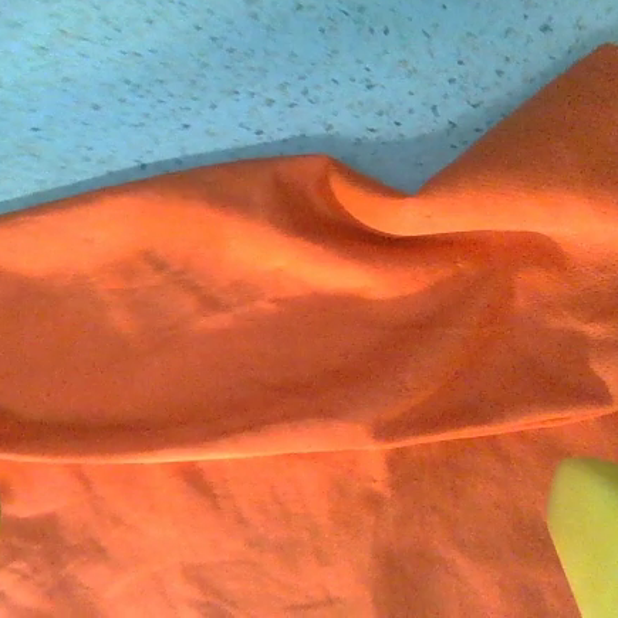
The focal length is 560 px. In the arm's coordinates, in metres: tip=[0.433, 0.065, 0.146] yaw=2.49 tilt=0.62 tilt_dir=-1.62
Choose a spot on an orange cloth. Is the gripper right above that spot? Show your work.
Orange cloth: at (277, 387)
Where the gripper would land: (393, 387)
Gap right in the image ≈ -0.048 m
Gap up in the image ≈ -0.004 m
Image right, in the arm's axes = (cos(yaw), sin(yaw)) = (cos(2.49), sin(2.49)) = (-0.795, 0.606)
Image up, in the arm's axes = (-sin(yaw), cos(yaw)) = (-0.606, -0.795)
Move = gap right × image right + gap up × image up = -0.048 × (-0.795, 0.606) + (-0.004) × (-0.606, -0.795) = (0.041, -0.026) m
Target = tip + move = (0.433, 0.065) + (0.041, -0.026) = (0.474, 0.039) m
Length of the move = √(0.041² + (-0.026)²) = 0.049 m
Lined up (within 0.02 m)? 0.049 ≥ 0.02, so no
